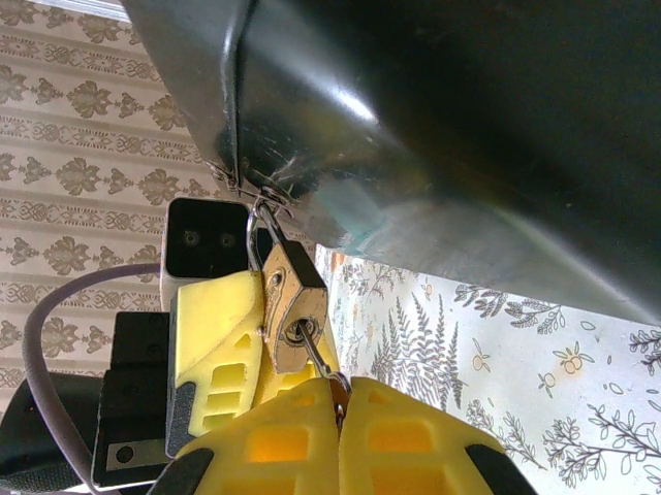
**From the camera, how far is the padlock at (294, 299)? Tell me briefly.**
Along the camera's viewing axis, the padlock at (294, 299) is 10.1 centimeters out.

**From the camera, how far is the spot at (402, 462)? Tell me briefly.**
Along the camera's viewing axis, the spot at (402, 462) is 6.0 centimeters out.

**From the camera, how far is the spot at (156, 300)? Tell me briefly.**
Along the camera's viewing axis, the spot at (156, 300) is 72.9 centimeters out.

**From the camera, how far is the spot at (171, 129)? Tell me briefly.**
Along the camera's viewing axis, the spot at (171, 129) is 74.9 centimeters out.

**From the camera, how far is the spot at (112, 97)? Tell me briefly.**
Along the camera's viewing axis, the spot at (112, 97) is 72.6 centimeters out.

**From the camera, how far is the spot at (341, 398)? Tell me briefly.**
Along the camera's viewing axis, the spot at (341, 398) is 7.9 centimeters out.

